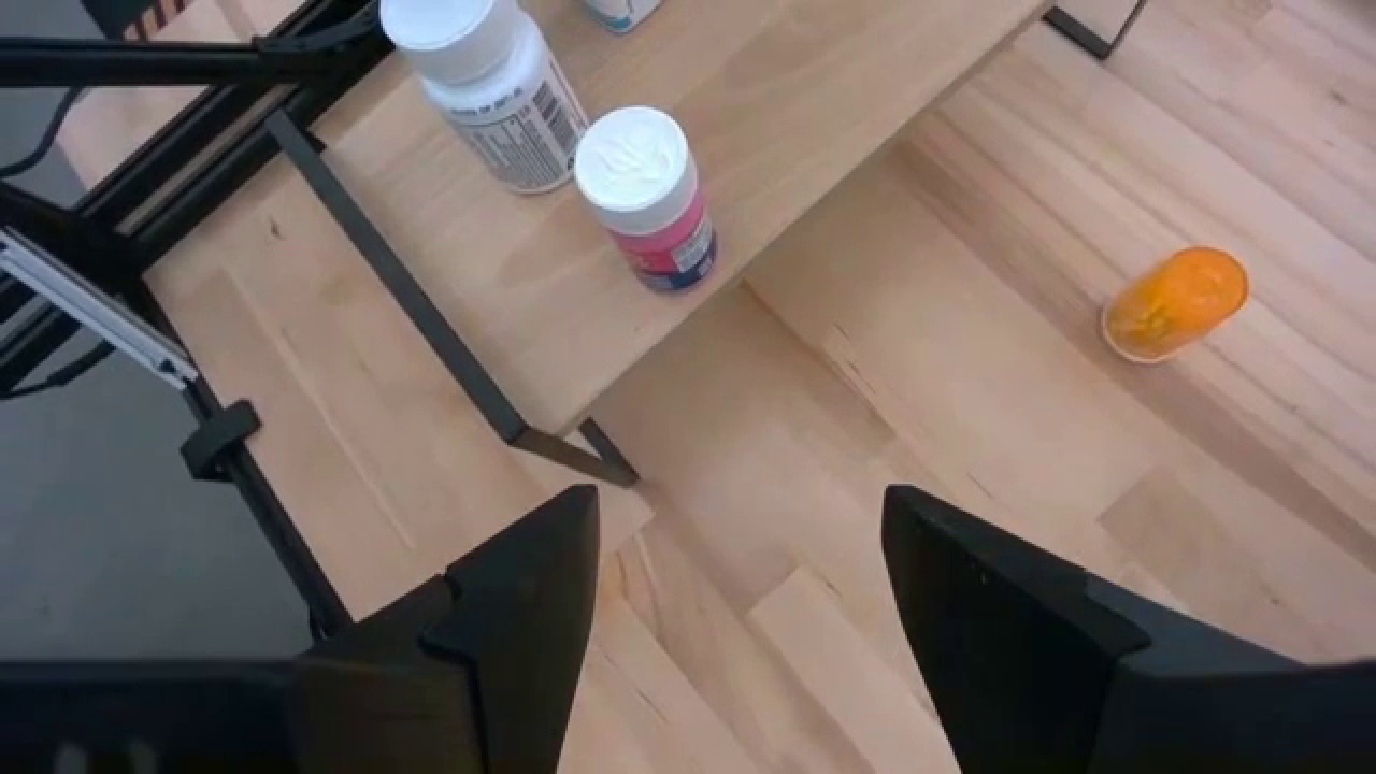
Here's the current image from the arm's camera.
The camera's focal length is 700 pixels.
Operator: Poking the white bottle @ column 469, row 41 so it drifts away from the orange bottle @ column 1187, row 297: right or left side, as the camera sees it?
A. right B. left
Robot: A
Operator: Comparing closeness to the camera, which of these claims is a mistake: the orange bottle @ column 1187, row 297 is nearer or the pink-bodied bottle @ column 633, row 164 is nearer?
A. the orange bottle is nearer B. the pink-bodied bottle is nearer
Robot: A
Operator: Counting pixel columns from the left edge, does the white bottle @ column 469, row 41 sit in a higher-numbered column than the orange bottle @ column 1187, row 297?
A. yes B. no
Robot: B
